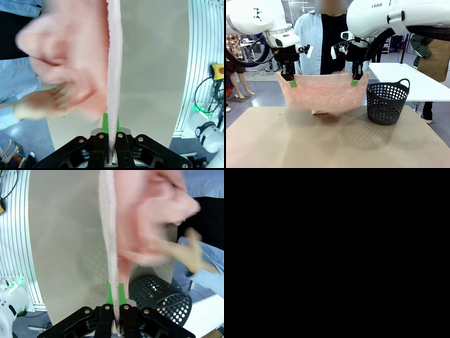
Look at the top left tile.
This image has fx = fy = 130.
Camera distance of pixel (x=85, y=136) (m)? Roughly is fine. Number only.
0.55
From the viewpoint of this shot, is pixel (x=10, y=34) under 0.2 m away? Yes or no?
No.
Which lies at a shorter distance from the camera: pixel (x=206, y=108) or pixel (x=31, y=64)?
pixel (x=31, y=64)
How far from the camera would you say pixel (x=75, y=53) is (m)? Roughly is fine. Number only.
0.39
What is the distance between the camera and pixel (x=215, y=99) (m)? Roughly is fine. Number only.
0.56
